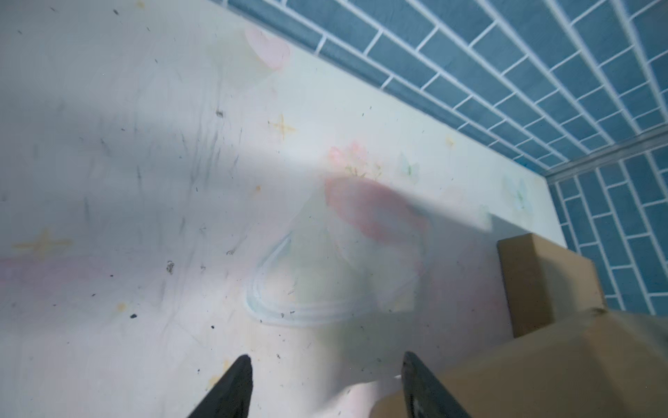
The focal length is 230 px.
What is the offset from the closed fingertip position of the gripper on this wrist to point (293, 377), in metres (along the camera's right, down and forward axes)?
(-0.025, 0.062, 0.097)

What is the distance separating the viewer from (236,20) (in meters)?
0.256

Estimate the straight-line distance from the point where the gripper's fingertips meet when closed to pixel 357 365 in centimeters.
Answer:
14.8

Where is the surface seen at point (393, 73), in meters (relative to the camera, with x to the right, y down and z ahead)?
(0.111, -0.234, 0.377)

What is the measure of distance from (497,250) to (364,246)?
1.011ft

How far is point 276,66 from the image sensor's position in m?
0.267

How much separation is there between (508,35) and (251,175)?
0.400 m

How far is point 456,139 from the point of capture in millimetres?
446

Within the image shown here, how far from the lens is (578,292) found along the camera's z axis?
42.1cm

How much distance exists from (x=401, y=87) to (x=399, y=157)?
145 mm

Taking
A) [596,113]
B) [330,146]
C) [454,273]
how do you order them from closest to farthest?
[330,146] → [454,273] → [596,113]

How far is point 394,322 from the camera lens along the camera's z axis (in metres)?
0.257

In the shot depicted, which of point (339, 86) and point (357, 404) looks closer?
point (357, 404)

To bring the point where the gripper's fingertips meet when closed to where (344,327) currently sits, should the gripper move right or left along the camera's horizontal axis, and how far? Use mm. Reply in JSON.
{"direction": "right", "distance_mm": 20}

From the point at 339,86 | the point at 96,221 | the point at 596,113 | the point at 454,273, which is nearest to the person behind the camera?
the point at 96,221

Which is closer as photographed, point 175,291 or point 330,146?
point 175,291

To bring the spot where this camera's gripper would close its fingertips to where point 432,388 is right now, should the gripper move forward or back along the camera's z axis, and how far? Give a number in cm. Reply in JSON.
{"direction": "back", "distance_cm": 2.3}

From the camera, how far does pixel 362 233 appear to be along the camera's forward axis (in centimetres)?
26.7

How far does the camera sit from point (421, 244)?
1.036 ft

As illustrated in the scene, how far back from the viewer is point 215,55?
0.231 m

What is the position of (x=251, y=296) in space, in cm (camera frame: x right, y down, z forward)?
(-5.9, 5.2, 19.1)

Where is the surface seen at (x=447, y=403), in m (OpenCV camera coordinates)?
(0.035, 0.046, 0.066)

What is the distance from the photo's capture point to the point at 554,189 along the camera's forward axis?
0.702m

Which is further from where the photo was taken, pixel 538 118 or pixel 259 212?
pixel 538 118

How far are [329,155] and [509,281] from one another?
0.367 meters

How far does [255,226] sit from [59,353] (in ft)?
0.441

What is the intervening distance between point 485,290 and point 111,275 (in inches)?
17.72
